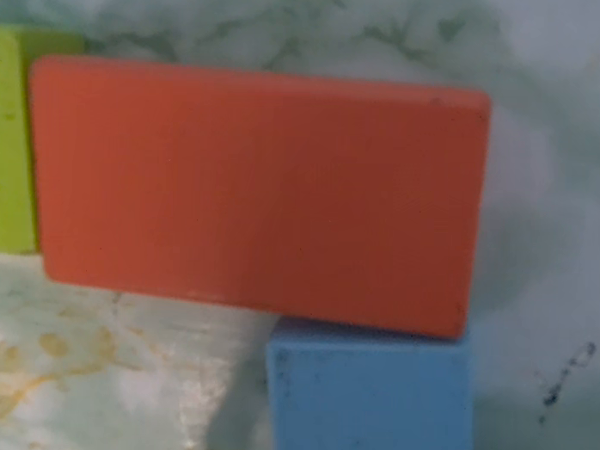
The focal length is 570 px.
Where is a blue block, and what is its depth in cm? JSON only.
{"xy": [370, 395], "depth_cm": 7.9}
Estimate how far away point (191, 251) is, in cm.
7.8
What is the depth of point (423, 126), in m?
0.069
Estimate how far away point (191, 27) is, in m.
0.086
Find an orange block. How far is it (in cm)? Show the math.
Location: (284, 194)
Edges: (35, 165), (477, 216)
Apparent size = √((477 - 35)² + (216 - 165)²) = 445 px
Actual size ≈ 5.9 cm
Distance from the camera = focal length × actual size / apparent size = 570 × 5.9 / 445 = 7.6 cm
